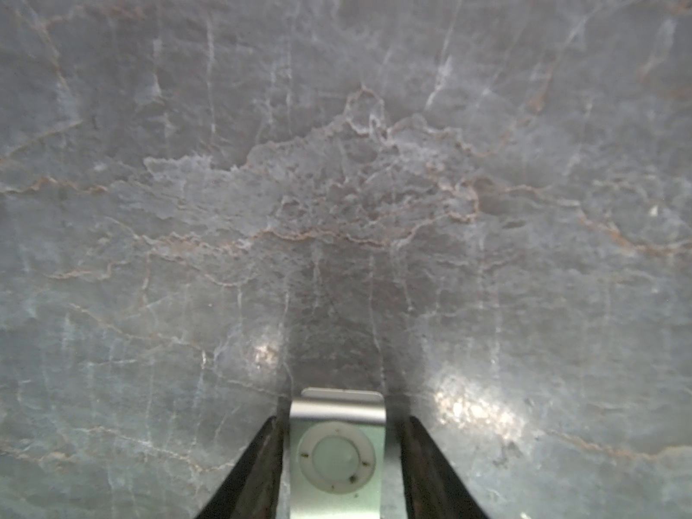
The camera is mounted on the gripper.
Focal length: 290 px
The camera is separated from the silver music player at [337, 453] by 8.5 centimetres.
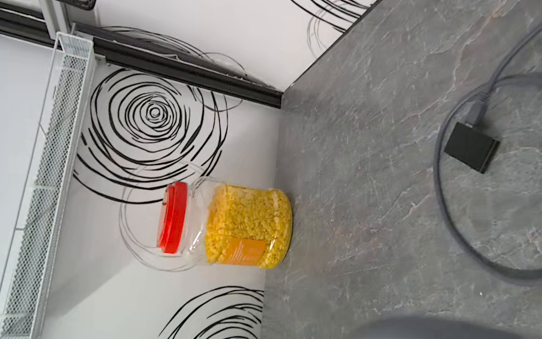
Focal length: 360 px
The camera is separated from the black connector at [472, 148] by 27.6 centimetres.
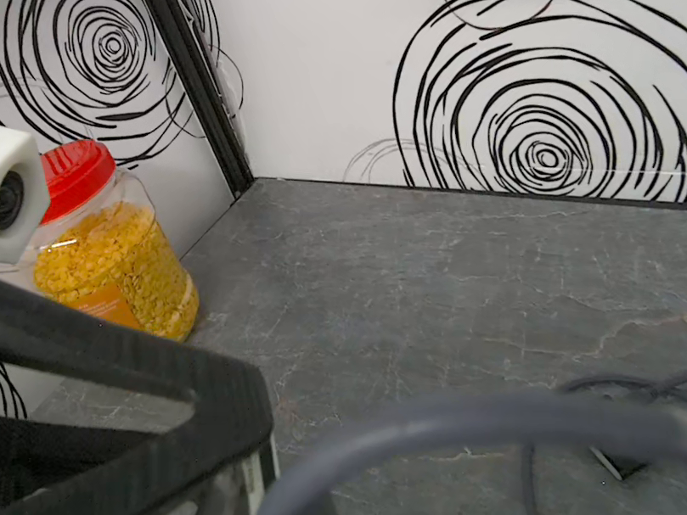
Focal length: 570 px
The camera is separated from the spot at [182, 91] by 76.1 centimetres.
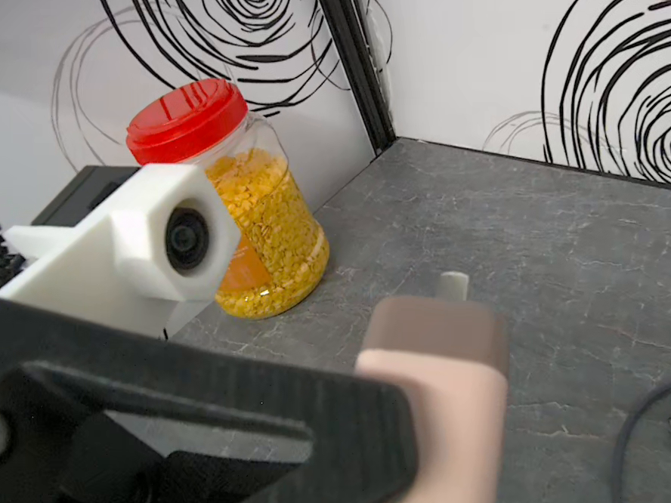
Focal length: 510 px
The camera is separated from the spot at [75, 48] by 55.0 centimetres.
